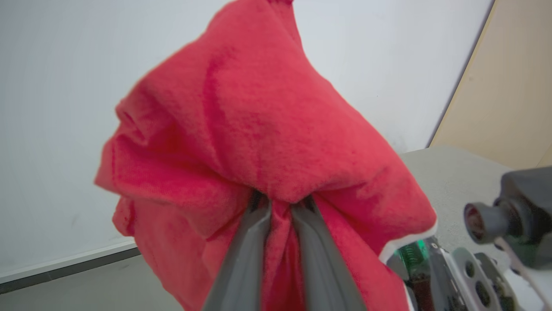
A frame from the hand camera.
From the camera's point of view, which is nearer: the point at 448,51 or the point at 447,207?
Answer:
From the camera's viewpoint, the closer of the point at 448,51 and the point at 447,207 is the point at 447,207.
Could you estimate how far the point at 409,69 is from the camera? In millimeters, please.
Answer:
The camera sees the point at 409,69 at a depth of 1013 mm.
Looking at this photo, what's the depth of the point at 101,206? In millimeters, please.
Answer:
As far as I can tell, the point at 101,206 is 557 mm from the camera.
How distant is the point at 101,206 from the point at 409,69? In millimeters, please.
Answer:
distance from the point at 409,69 to the point at 101,206 is roughly 1361 mm
Camera-to-point at 116,73 range? In millimeters, please.
Answer:
Relative to the camera, the point at 116,73 sits at a depth of 455 mm.
Tell me the distance from the camera to the point at 455,62. In millimeters, please.
Answer:
From the lens, the point at 455,62 is about 1229 mm away.
What is the distance between the camera and the point at 95,57? In millimeters, please.
Answer:
The camera sees the point at 95,57 at a depth of 423 mm.
